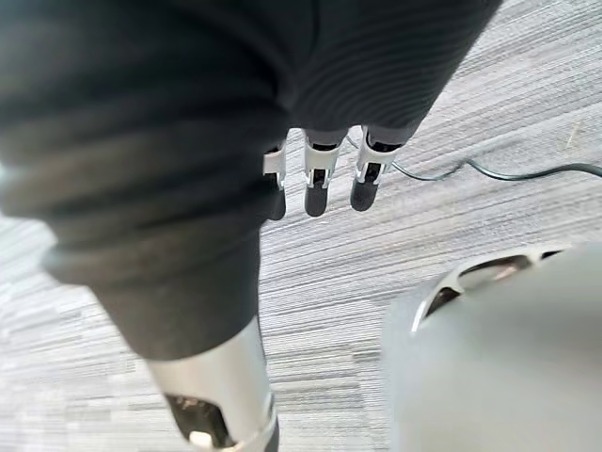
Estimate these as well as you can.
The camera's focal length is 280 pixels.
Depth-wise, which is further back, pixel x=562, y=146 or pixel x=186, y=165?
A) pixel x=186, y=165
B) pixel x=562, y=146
B
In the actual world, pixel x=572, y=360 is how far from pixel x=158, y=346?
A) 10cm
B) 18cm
B
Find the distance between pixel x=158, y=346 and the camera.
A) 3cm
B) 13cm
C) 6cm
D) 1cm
C
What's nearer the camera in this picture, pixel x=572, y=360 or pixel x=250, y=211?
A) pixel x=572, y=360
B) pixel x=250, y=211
B
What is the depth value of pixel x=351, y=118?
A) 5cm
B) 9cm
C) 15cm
B
